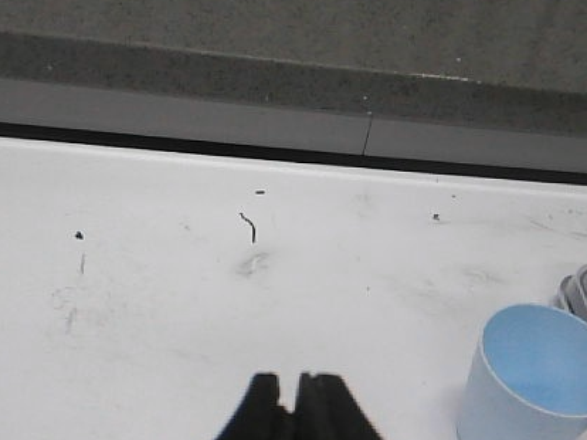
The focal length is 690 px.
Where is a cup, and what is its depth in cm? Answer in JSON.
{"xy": [545, 378], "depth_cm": 42.4}
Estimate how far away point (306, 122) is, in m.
0.586
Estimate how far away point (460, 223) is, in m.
0.573
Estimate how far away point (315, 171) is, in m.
0.601
